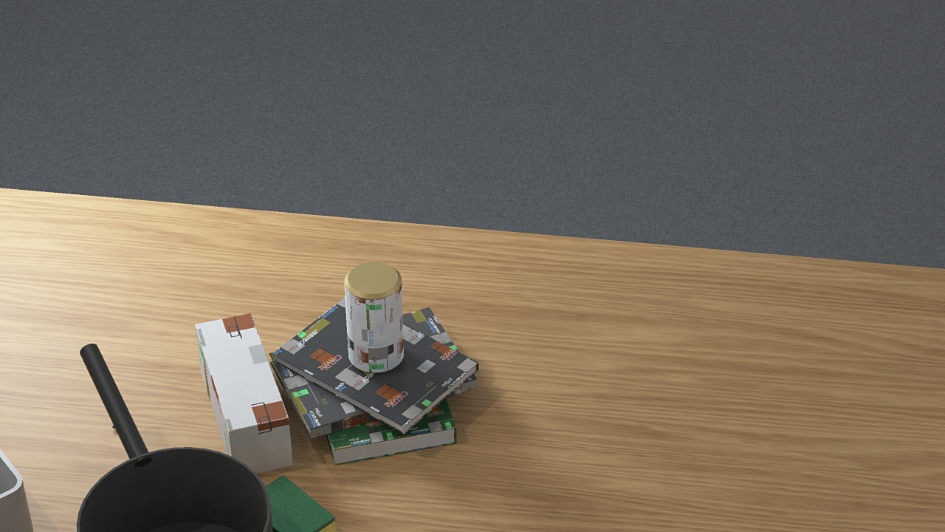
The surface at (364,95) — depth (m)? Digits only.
4.33
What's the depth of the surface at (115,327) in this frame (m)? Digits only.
2.31
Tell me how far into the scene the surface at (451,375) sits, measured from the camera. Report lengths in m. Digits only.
2.16
